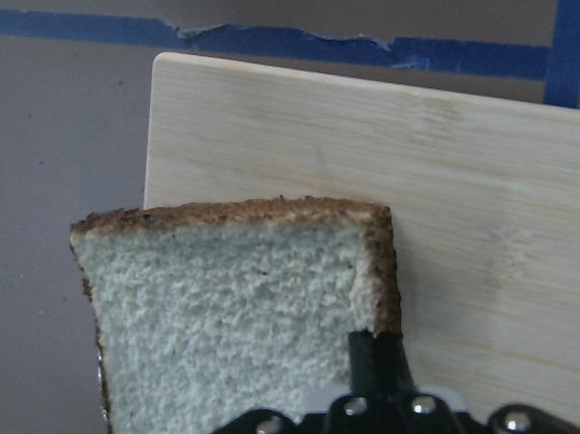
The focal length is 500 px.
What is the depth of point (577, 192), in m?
0.141
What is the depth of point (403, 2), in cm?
15.6
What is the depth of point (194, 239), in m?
0.156
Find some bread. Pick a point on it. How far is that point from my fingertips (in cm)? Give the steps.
Where the fingertips would meet: at (374, 364), depth ≈ 16.0 cm
Bread: at (229, 305), depth ≈ 15.8 cm
Forward = object depth - fingertip depth = 15.8 - 16.0 = -0.2 cm
Right of the fingertips ≈ -4.6 cm
Down from the fingertips ≈ -2.0 cm
Total distance = √(forward² + right² + down²) = √((-0.2)² + (-4.6)² + (-2.0)²) = 5.0 cm
